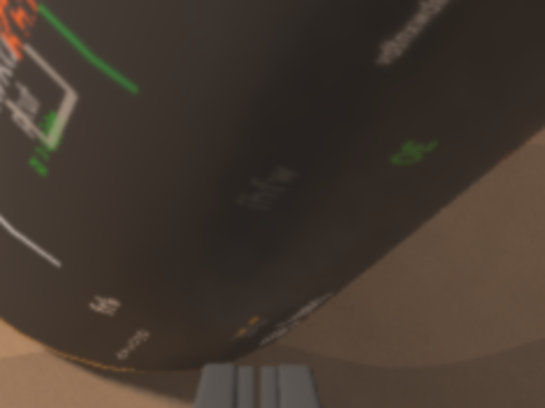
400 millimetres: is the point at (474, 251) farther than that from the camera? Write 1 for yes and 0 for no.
0

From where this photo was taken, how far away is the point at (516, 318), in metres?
Approximately 0.188 metres.

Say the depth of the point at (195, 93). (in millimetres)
Roughly 92 millimetres.

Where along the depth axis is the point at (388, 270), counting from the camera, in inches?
Maybe 7.2 inches.

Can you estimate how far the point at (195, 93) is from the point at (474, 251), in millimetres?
My estimate is 108 millimetres.

